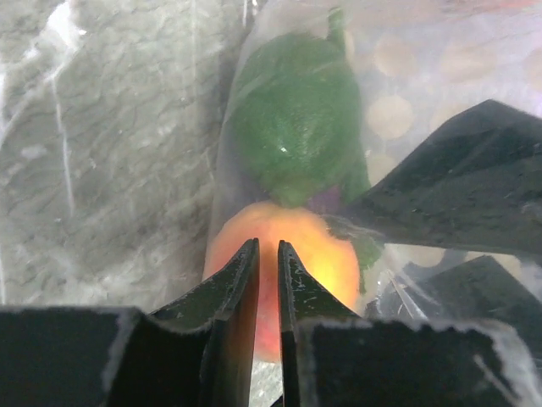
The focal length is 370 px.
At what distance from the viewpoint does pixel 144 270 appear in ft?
0.635

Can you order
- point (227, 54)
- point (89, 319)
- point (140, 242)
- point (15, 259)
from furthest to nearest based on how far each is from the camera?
point (227, 54), point (140, 242), point (15, 259), point (89, 319)

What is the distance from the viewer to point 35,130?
15.7 cm

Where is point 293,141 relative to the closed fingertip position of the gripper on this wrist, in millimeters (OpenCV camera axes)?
(11, -47, 20)

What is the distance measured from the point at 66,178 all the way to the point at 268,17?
147mm

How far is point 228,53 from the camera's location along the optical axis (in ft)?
0.705

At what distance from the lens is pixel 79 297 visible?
174 mm

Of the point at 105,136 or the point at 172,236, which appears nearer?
the point at 105,136

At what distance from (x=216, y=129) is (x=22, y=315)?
188 millimetres

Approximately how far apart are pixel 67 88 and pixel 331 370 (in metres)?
0.175

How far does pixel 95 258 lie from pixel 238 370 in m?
0.120

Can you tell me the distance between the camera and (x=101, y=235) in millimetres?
178

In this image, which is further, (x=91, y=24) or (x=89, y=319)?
(x=91, y=24)

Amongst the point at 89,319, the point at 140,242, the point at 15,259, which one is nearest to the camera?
the point at 89,319

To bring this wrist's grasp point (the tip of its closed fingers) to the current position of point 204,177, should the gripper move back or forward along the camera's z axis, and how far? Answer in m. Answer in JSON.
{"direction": "forward", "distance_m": 0.063}

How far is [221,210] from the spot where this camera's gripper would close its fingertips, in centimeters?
6.6

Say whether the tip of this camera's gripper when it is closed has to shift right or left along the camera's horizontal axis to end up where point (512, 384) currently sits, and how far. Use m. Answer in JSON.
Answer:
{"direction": "right", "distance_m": 0.021}

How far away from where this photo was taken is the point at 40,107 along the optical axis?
157mm

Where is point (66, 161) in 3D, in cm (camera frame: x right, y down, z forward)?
(-9.1, -1.9, 16.6)

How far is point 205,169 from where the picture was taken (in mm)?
212

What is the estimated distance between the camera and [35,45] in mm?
154

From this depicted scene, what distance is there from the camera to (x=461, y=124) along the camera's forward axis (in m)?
0.147

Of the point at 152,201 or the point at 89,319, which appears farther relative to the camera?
the point at 152,201

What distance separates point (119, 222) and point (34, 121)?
0.057 m

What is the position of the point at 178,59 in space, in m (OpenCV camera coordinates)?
(-0.049, -0.076, 0.195)

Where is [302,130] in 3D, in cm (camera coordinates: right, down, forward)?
(1.5, -3.4, 16.9)
